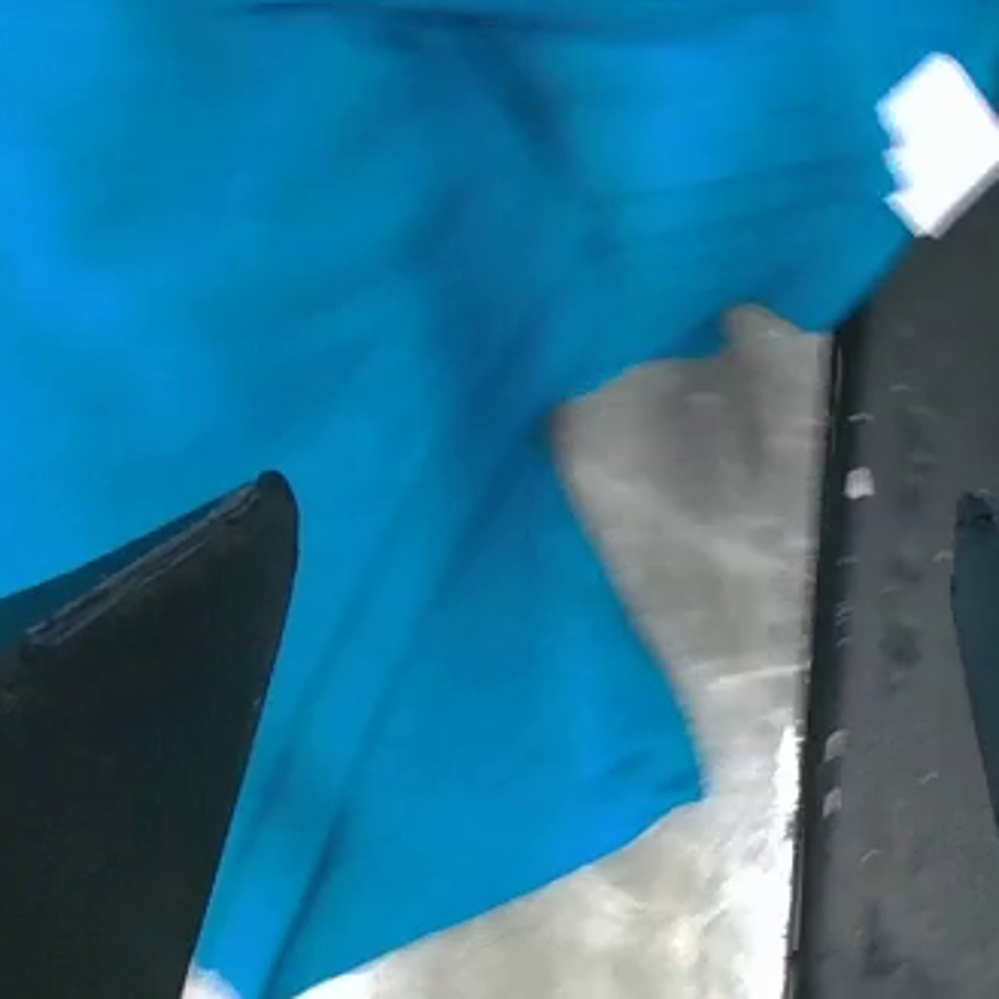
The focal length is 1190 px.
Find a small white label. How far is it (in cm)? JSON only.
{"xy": [951, 153], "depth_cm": 22.5}
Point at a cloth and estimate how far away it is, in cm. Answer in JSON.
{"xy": [289, 56], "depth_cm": 19.6}
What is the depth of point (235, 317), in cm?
20.5
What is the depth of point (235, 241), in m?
0.201
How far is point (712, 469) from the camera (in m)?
0.241
